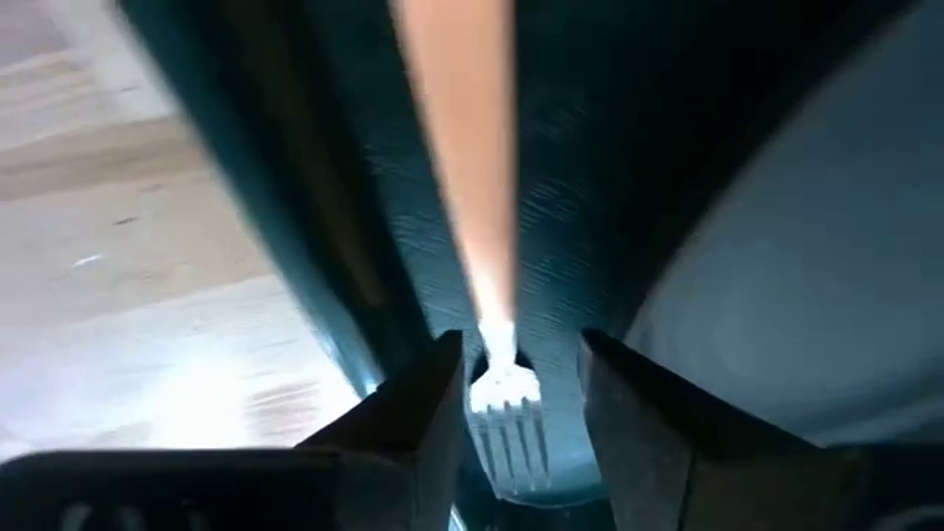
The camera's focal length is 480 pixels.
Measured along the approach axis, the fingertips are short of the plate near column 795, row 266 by 4.4 cm.
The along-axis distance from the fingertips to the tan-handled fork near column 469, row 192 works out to 1.8 cm.
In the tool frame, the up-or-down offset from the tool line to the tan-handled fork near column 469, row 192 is 3.2 cm up.
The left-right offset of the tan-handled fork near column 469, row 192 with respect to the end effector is 1.4 cm left.
